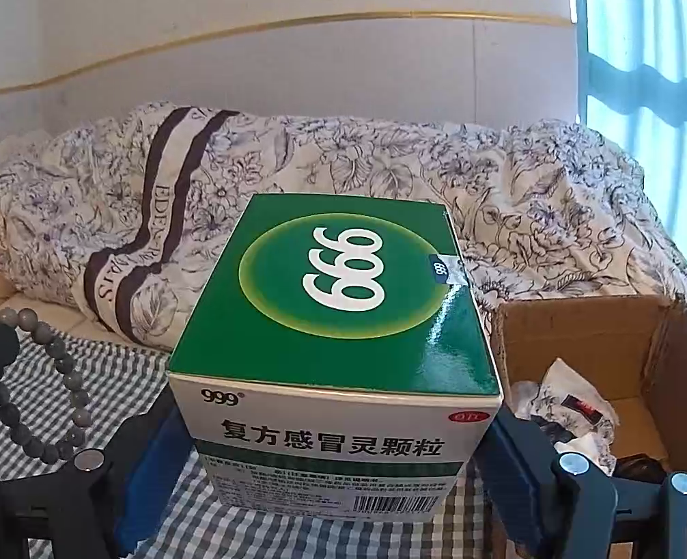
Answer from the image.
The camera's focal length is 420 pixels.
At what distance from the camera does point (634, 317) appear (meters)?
Approximately 0.375 m.

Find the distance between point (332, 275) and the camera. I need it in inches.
Looks like 4.6 in.

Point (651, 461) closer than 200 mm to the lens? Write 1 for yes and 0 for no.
0

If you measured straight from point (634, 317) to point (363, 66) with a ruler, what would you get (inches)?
Best guess: 42.0 in.

